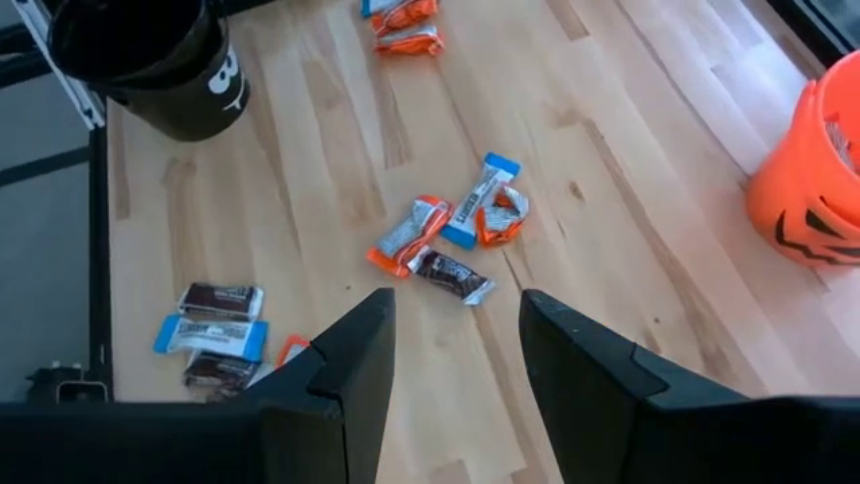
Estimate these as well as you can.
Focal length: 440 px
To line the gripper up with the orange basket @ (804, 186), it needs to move 24.9 cm right.
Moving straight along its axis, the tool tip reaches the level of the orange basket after 19.5 cm.
